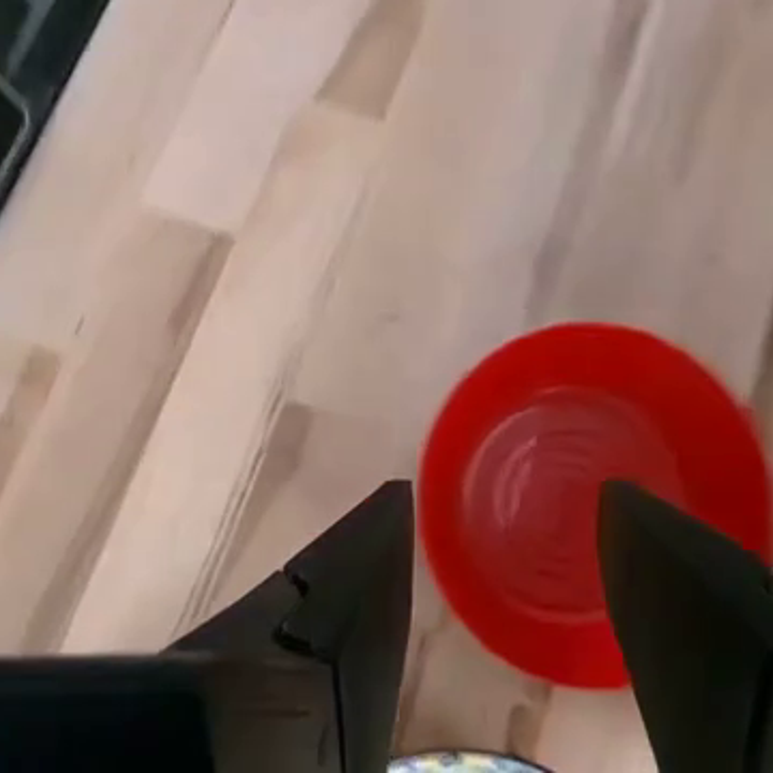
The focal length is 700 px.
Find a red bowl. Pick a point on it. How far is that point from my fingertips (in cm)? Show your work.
Where the fingertips would meet: pixel (506, 507), depth ≈ 10.9 cm
Red bowl: pixel (589, 406), depth ≈ 27.5 cm
Forward = object depth − fingertip depth = 27.5 − 10.9 = 16.6 cm
Right of the fingertips ≈ 4.9 cm
Down from the fingertips ≈ -1.1 cm
Distance = √(forward² + right² + down²) = √(16.6² + 4.9² + (-1.1)²) = 17.3 cm
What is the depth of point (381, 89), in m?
0.306
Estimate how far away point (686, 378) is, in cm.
25.4
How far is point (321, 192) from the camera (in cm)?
29.4
